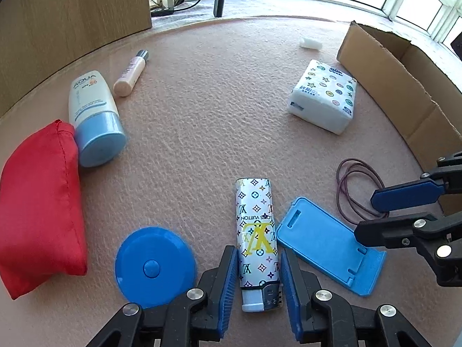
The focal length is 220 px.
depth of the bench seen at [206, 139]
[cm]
around 15.9 centimetres

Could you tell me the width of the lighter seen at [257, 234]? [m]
around 0.022 metres

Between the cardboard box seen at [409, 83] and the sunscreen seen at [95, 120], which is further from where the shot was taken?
the cardboard box

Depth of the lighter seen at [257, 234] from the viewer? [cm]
around 12.4 centimetres

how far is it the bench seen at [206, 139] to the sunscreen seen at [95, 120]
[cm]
around 9.3 centimetres

